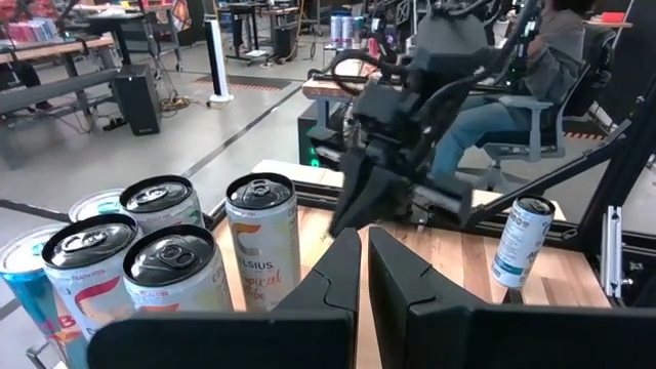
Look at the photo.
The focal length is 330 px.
Is the point at column 329, row 239 or the point at column 289, row 84 the nearer one?
the point at column 329, row 239
nearer the camera? the point at column 180, row 261 or the point at column 562, row 43
the point at column 180, row 261
Along the viewing direction, how far away is the point at column 420, row 212 (inches)?
around 27.7 inches
What's the distance from my viewpoint to the point at column 288, row 275 (inches)?
around 11.2 inches
Is it more than 20 inches from the camera to the point at column 470, row 30? (Y/N)
N
